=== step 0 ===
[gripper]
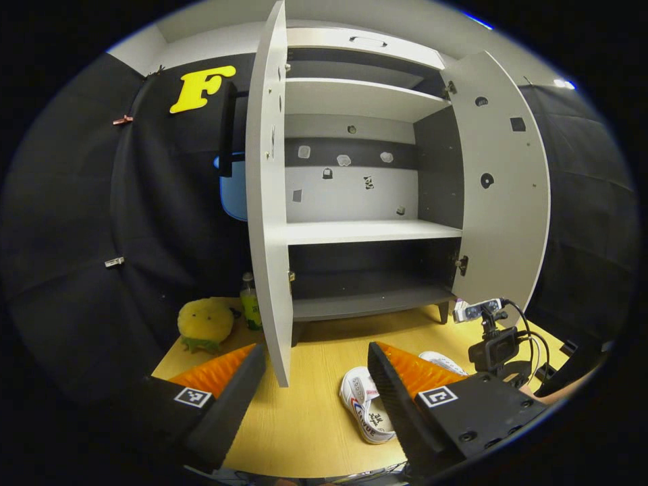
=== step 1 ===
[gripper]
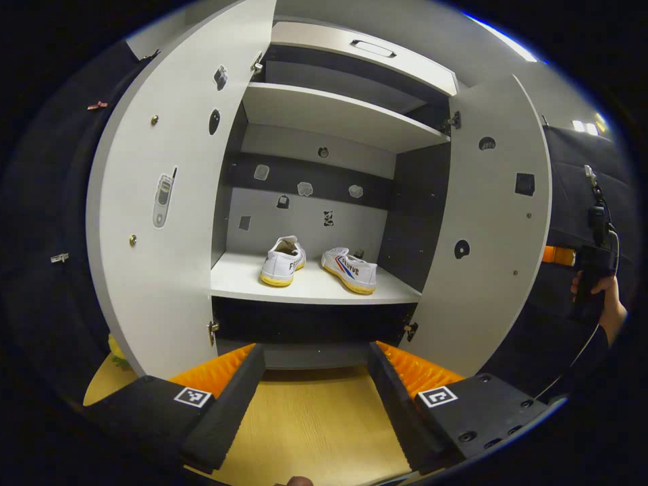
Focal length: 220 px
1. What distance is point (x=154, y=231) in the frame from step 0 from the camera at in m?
0.688
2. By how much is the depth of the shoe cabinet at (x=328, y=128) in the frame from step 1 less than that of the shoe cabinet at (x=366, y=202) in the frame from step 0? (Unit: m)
0.187
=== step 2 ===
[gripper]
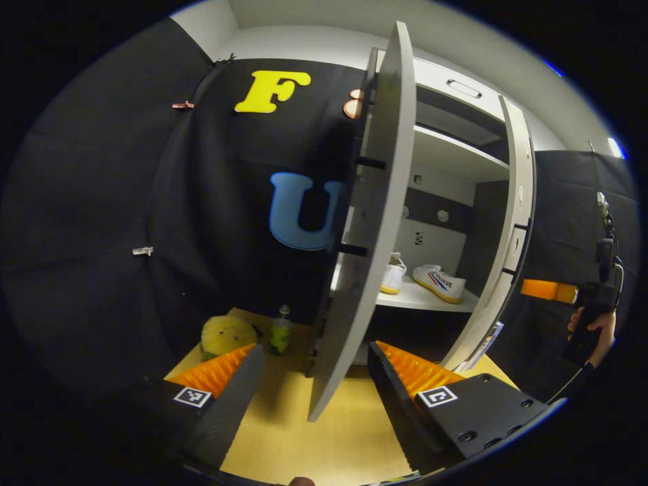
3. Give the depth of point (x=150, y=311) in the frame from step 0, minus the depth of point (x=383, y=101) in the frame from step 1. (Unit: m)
0.150
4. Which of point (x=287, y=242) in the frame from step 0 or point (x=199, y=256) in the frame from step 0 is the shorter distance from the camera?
point (x=287, y=242) in the frame from step 0
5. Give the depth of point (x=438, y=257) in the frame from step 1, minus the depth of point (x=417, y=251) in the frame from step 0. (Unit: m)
-0.314
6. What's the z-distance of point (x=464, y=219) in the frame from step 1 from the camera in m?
0.366
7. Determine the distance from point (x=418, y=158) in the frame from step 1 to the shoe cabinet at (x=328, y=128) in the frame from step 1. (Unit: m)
0.274
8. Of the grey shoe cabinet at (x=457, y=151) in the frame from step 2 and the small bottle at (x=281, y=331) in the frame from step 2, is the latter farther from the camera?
yes
